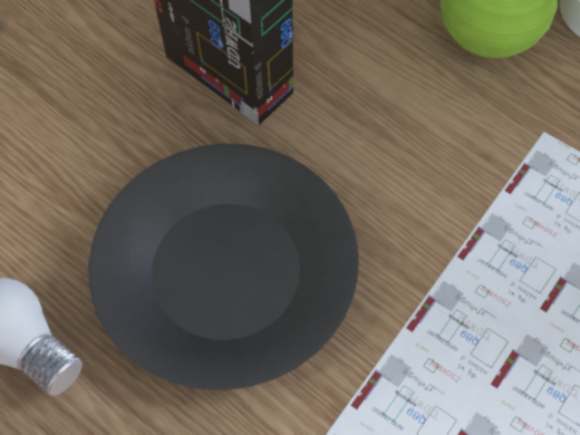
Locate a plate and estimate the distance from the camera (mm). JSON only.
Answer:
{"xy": [223, 266], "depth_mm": 549}

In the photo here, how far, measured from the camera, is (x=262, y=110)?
0.589m

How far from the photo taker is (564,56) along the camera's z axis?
2.053 feet

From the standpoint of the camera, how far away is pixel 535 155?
58.8 centimetres

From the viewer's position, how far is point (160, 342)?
51.8 cm

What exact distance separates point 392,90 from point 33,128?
0.249 metres

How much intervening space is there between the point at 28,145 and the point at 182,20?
0.449 ft

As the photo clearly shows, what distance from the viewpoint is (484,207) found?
57.1 cm

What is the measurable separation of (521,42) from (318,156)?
155mm

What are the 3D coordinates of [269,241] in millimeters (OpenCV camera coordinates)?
(-13, 15, 556)

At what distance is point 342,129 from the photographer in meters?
0.600

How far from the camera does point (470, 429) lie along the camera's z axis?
50.4cm

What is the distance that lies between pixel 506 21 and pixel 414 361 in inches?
9.00

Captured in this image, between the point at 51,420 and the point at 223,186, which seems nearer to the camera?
the point at 51,420

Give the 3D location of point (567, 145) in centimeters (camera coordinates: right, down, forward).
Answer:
(18.7, -4.9, 59.1)

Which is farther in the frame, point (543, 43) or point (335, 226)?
point (543, 43)

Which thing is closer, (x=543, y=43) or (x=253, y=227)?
(x=253, y=227)

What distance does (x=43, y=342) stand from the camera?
49.5 cm
